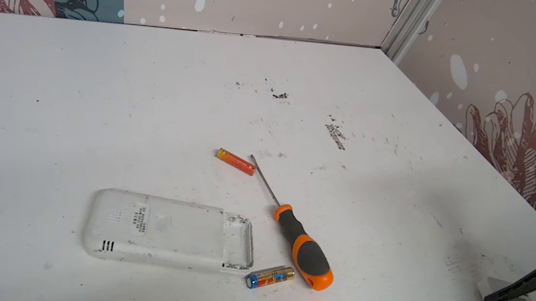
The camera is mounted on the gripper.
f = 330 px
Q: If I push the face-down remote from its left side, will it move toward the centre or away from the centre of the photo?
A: toward the centre
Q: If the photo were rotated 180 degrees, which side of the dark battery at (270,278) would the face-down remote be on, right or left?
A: right
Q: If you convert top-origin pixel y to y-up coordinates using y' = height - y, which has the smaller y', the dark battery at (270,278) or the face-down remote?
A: the dark battery
